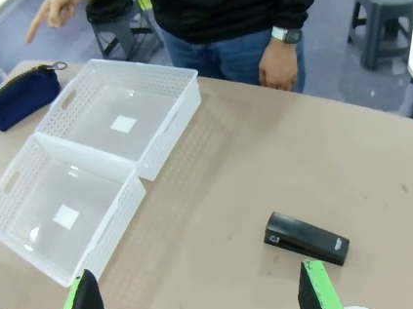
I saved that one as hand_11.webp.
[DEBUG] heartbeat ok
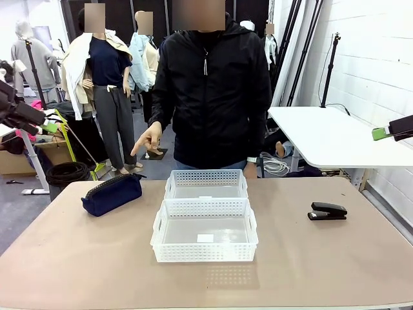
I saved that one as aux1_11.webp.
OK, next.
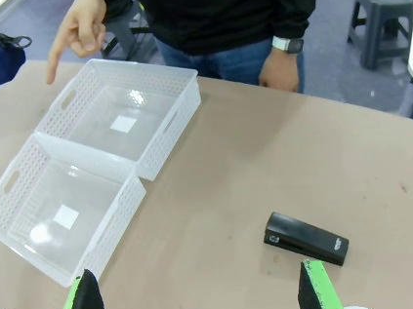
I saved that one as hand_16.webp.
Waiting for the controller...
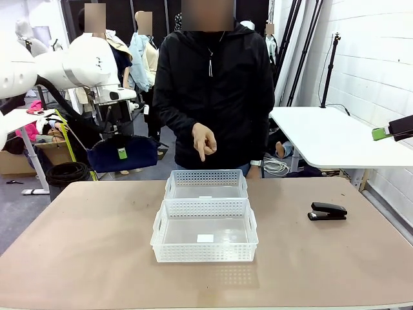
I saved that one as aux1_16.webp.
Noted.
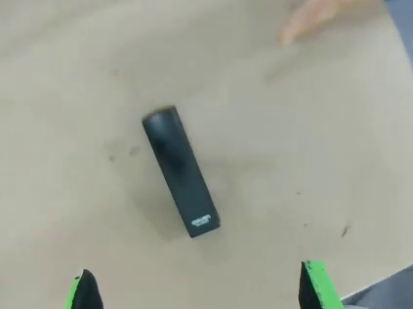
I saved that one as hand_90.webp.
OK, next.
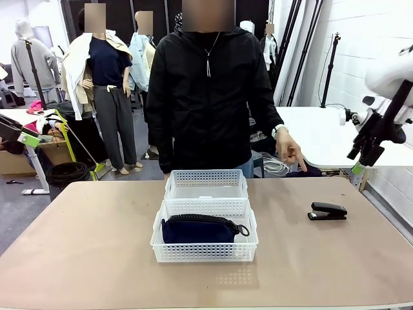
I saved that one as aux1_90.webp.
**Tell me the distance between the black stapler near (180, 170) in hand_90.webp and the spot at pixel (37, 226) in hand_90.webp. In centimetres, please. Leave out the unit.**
16.3

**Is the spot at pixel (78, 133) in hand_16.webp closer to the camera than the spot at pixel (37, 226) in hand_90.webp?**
No.

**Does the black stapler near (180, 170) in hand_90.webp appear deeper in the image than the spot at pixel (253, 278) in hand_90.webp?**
No.

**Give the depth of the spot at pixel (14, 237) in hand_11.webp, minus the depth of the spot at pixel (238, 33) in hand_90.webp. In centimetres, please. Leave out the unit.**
28.3

